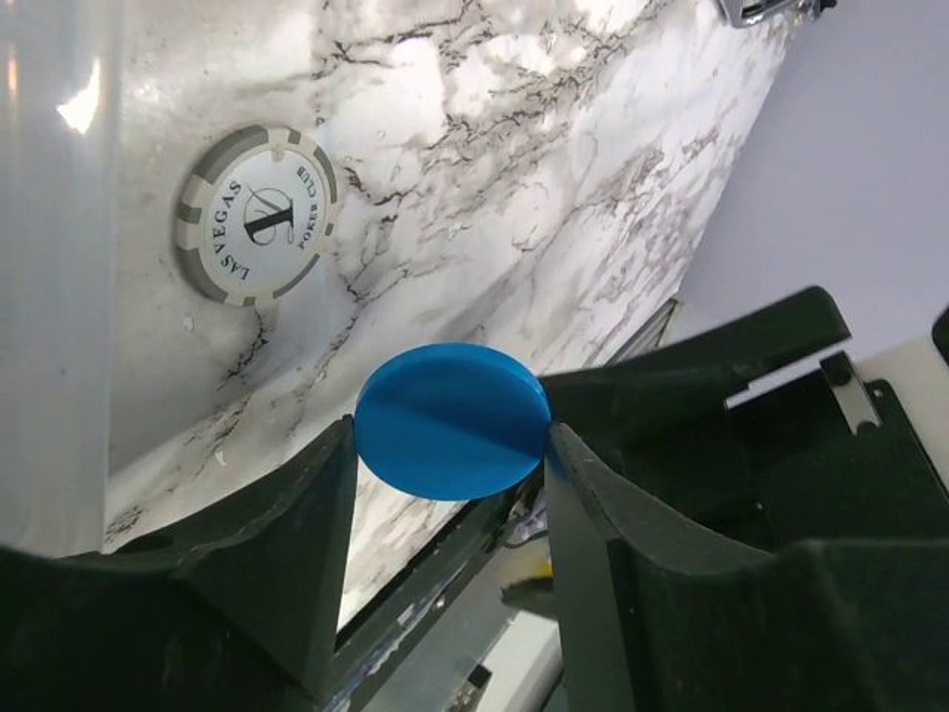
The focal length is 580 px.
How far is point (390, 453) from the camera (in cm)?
14.5
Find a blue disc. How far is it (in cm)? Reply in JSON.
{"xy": [452, 420], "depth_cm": 14.1}
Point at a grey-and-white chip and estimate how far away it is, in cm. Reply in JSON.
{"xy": [255, 212], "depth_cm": 12.4}
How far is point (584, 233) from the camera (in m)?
0.314
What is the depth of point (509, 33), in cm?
16.9
